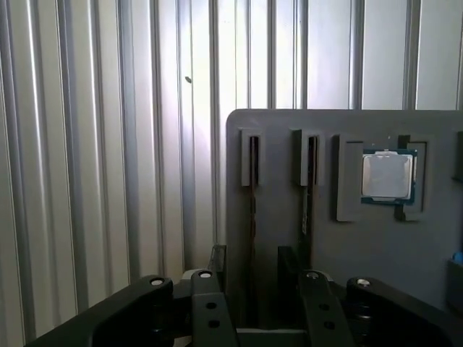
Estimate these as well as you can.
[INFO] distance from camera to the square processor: 18.9 cm.
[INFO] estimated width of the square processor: 3.4 cm.
